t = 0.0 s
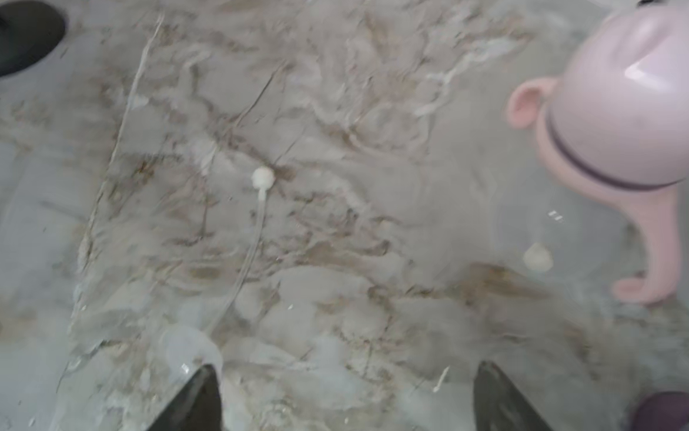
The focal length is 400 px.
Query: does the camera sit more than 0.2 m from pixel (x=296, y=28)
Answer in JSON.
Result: {"result": true}
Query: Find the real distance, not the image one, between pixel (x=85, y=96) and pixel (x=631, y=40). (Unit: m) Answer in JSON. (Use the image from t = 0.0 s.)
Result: {"result_m": 0.461}
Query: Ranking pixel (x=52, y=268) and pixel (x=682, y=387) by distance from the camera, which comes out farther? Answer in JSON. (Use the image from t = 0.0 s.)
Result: {"result": "pixel (x=52, y=268)"}
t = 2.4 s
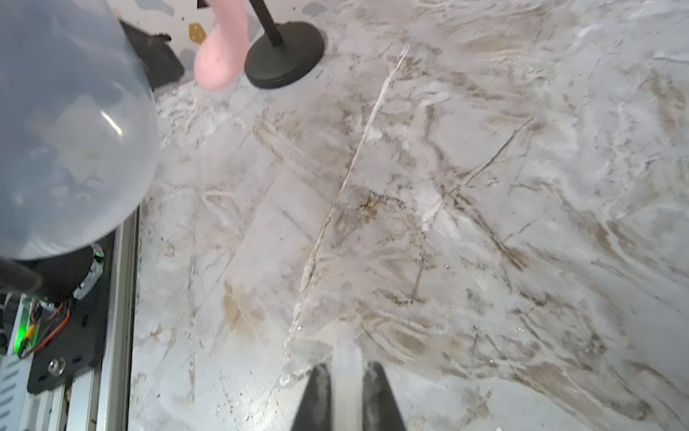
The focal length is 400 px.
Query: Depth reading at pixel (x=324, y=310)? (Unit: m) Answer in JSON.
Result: {"result_m": 0.334}
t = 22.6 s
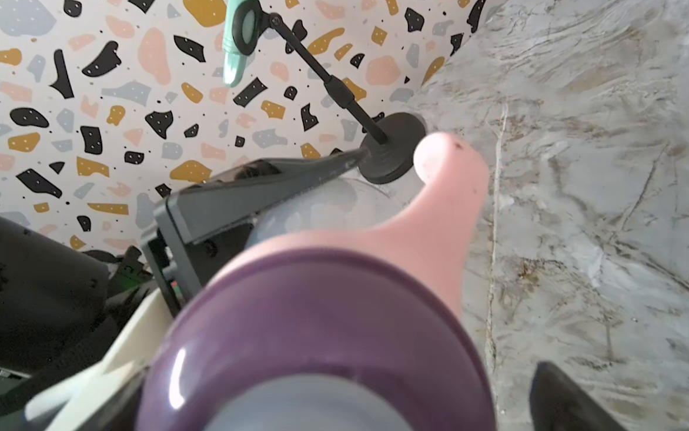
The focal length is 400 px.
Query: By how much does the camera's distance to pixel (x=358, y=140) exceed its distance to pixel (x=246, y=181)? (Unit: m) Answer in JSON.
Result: {"result_m": 0.555}
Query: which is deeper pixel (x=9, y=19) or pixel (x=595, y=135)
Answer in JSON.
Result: {"result": "pixel (x=9, y=19)"}
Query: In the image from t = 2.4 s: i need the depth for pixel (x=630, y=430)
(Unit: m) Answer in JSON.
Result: {"result_m": 0.239}
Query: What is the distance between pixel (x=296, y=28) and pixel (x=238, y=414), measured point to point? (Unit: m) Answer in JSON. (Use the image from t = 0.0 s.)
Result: {"result_m": 0.346}
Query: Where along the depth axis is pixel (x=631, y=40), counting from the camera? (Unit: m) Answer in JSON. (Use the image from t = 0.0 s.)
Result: {"result_m": 0.146}
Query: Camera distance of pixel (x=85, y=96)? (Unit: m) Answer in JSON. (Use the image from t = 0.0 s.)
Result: {"result_m": 0.400}
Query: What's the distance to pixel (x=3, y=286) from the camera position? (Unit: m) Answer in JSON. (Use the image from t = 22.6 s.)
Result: {"result_m": 0.169}
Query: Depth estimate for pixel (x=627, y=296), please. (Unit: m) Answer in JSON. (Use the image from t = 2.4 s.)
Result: {"result_m": 0.267}
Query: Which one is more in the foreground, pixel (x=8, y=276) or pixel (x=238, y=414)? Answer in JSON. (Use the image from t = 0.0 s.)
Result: {"result": "pixel (x=238, y=414)"}
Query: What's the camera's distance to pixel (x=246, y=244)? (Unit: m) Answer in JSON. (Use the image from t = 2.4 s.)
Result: {"result_m": 0.392}
